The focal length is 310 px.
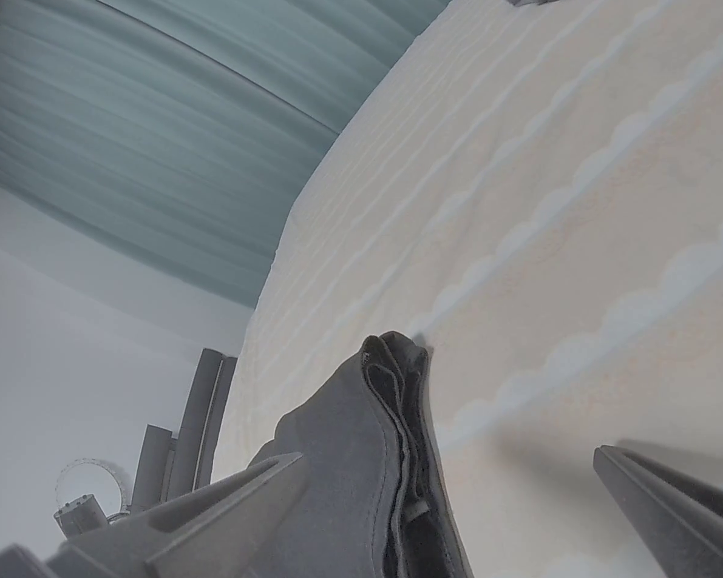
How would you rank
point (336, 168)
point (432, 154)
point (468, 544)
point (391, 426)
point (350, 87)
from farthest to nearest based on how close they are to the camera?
1. point (350, 87)
2. point (336, 168)
3. point (432, 154)
4. point (391, 426)
5. point (468, 544)

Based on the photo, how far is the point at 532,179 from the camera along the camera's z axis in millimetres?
158

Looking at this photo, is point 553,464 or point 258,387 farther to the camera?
point 258,387

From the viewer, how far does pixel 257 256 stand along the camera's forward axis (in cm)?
217.8

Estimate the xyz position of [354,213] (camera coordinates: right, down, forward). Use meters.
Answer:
(-0.011, -0.108, 0.454)

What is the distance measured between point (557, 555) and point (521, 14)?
493 mm

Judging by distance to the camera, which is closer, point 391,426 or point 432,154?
point 391,426

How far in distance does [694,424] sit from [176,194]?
2.247m

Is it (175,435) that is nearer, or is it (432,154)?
(432,154)

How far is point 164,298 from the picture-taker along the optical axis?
7.466 feet

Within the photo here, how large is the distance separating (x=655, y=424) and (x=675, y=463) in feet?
0.045

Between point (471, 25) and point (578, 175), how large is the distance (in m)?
0.502

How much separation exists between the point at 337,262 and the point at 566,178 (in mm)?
320

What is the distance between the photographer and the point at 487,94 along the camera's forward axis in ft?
0.837

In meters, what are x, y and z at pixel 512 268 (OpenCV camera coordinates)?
(0.076, -0.011, 0.148)

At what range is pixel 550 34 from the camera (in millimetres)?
203

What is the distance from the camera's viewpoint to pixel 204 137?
1.560 meters

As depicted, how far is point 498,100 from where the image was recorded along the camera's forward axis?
0.232 m

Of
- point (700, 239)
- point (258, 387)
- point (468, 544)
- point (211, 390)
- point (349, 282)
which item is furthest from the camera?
point (211, 390)

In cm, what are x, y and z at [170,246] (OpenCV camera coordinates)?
(-135.8, -29.8, 214.1)

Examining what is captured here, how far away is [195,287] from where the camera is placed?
8.061 feet

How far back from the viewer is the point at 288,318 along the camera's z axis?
1.817 feet
